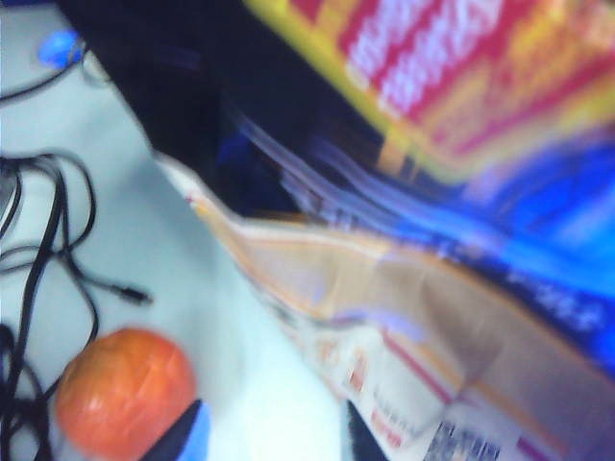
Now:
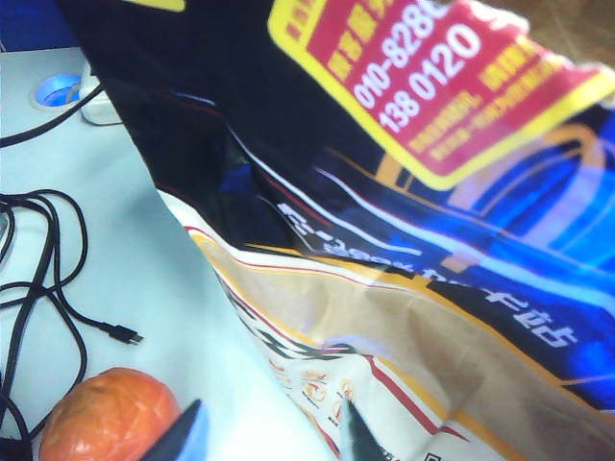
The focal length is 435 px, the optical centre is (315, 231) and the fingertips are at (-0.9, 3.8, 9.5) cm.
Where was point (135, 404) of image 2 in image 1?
[146, 364]
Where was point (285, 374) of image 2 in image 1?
[299, 337]
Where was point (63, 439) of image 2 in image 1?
[77, 397]
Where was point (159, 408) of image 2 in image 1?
[170, 369]
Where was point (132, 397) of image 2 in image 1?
[143, 357]
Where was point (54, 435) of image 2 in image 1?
[67, 394]
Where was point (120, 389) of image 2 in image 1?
[132, 350]
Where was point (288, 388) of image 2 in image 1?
[302, 354]
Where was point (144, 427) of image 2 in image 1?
[156, 387]
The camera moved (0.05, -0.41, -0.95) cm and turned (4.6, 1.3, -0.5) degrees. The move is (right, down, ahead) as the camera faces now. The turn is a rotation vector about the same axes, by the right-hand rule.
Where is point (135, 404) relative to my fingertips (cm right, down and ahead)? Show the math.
Same point in image 1: (146, 364)
Lens distortion: small
Without the rotation = (146, 364) rotated by (-4.6, -1.3, 0.5) degrees = (128, 403)
Shift in x = 128 - 135 = -7 px, too small to triangulate
Estimated depth ≈ 24.3 cm
Right of the camera = (x - centre x) * depth / focal length = (135 - 315) * 24.3 / 435 = -10.1 cm
Down from the camera = (y - centre y) * depth / focal length = (404 - 231) * 24.3 / 435 = 9.7 cm
From the fingertips = (right, down, depth) - fingertips = (-10.1, 9.7, 24.3) - (-0.9, 3.8, 9.5) = (-9.2, 5.9, 14.8) cm
Between the fingers? no
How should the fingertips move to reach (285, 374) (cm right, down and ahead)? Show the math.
Same point in image 1: (299, 337)
Lens distortion: small
Without the rotation = (299, 337) rotated by (-4.6, -1.3, 0.5) degrees = (288, 375)
Shift in x = 288 - 285 = 3 px, too small to triangulate
Estimated depth ≈ 29.0 cm
Right of the camera = (x - centre x) * depth / focal length = (285 - 315) * 29.0 / 435 = -2.0 cm
Down from the camera = (y - centre y) * depth / focal length = (374 - 231) * 29.0 / 435 = 9.5 cm
From the fingertips = (right, down, depth) - fingertips = (-2.0, 9.5, 29.0) - (-0.9, 3.8, 9.5) = (-1.1, 5.7, 19.5) cm
Between the fingers? no
